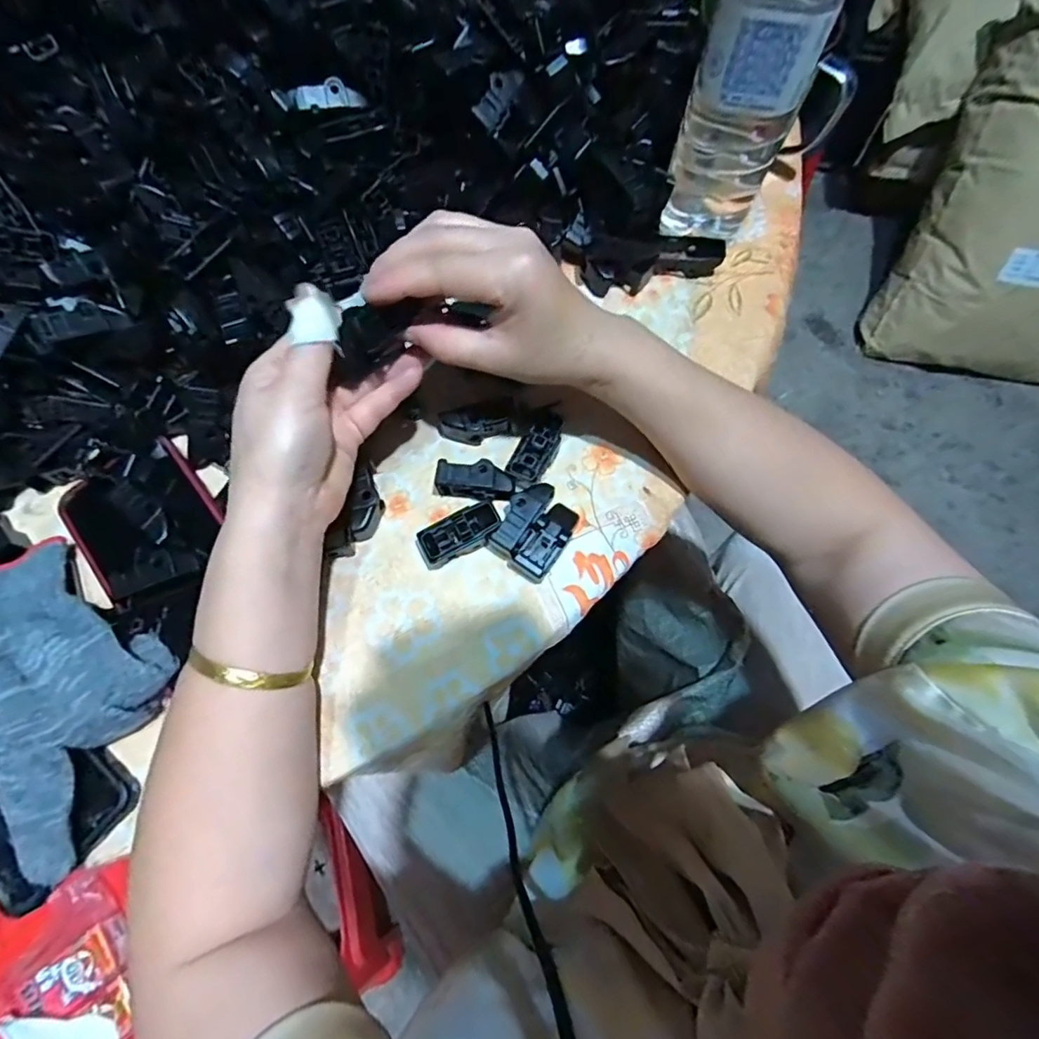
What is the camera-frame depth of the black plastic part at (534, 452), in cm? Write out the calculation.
Opposite edges: (556, 413), (518, 482)
Physical size across the line of sight ~ 5.0 cm
Size in the image = sqrt((556 - 518)**2 + (482 - 413)**2) = 79 px
Focal length ~ 550 px
Depth = focal length * physical size / size in the image = 550 * 5.0 / 79 = 34.8 cm
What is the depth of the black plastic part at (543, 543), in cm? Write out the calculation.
Opposite edges: (569, 508), (521, 574)
Physical size across the line of sight ~ 4.9 cm
Size in the image = sqrt((569 - 521)**2 + (574 - 508)**2) = 82 px
Depth = focal length * physical size / size in the image = 550 * 4.9 / 82 = 32.9 cm
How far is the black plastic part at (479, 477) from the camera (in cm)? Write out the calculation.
Opposite edges: (434, 480), (515, 480)
Physical size across the line of sight ~ 5.1 cm
Size in the image = 515 - 434 = 81 px
Depth = focal length * physical size / size in the image = 550 * 5.1 / 81 = 34.6 cm
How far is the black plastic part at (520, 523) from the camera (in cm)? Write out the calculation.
Opposite edges: (546, 483), (495, 553)
Physical size across the line of sight ~ 5.2 cm
Size in the image = sqrt((546 - 495)**2 + (553 - 483)**2) = 87 px
Depth = focal length * physical size / size in the image = 550 * 5.2 / 87 = 32.9 cm
